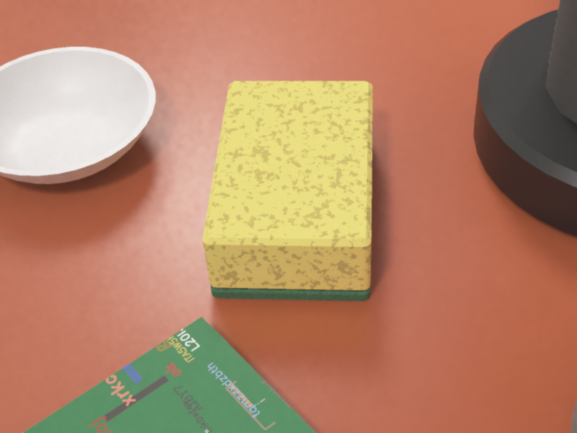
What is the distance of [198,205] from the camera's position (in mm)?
443

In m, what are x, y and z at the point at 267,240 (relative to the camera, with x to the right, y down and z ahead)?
(-0.008, 0.009, 0.377)

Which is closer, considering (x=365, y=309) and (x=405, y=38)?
(x=365, y=309)

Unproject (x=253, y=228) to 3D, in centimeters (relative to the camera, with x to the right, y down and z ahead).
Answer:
(-1.4, 0.5, 38.1)

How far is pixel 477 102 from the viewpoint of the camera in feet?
1.456

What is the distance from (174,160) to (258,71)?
77 mm

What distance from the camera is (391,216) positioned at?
0.431 m

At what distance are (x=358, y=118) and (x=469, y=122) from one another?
0.076 m

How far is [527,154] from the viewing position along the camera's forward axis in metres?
0.407

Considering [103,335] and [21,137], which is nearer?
[103,335]

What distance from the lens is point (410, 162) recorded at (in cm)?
45.5

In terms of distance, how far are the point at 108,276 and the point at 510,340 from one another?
0.169 meters

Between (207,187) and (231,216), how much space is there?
0.067m

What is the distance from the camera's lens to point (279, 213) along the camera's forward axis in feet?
1.265

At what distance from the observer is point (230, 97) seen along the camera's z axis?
0.438 meters

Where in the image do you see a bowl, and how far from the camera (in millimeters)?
(70, 112), 487 millimeters

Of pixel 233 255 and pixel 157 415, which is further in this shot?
pixel 233 255

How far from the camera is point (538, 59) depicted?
1.469 ft
